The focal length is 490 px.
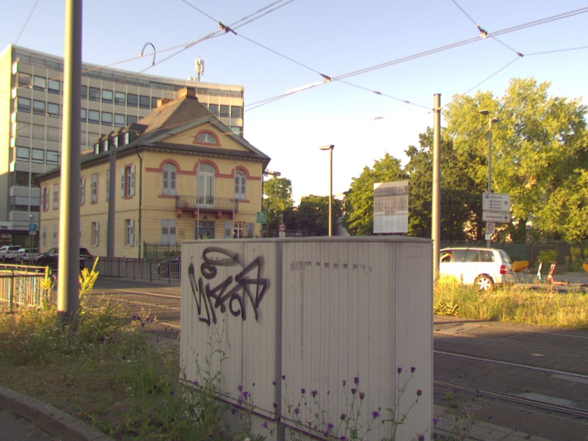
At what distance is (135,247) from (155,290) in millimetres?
21181

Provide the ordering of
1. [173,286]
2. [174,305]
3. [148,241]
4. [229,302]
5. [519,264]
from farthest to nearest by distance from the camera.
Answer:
[148,241] > [173,286] > [519,264] > [229,302] > [174,305]

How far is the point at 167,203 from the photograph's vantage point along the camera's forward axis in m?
37.2

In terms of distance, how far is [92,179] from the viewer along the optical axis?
44.1m

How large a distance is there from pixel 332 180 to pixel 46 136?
63760mm

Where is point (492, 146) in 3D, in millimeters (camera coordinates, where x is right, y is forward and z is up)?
(22014, 53277, 7995)

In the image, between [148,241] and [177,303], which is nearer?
[177,303]

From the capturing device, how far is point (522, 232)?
57466 mm

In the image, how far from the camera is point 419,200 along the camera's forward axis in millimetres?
66018

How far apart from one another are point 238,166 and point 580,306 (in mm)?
32459

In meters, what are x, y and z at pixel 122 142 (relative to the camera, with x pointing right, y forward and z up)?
(-14.56, 42.07, 6.44)

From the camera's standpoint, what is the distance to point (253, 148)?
3992cm

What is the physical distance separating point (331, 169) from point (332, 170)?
0.05m

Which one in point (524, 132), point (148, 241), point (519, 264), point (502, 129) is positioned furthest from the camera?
point (524, 132)

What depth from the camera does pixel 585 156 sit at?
202ft

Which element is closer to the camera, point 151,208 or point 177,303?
point 177,303

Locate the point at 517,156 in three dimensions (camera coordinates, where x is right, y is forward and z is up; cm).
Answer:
(2433, 5242, 683)

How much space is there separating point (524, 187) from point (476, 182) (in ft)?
17.1

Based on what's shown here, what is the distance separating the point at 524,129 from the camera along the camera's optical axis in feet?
187

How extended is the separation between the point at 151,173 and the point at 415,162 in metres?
37.3

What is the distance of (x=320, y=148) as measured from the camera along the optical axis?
51.8ft

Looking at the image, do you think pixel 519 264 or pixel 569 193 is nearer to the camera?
pixel 519 264

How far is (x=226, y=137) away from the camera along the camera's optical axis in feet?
129
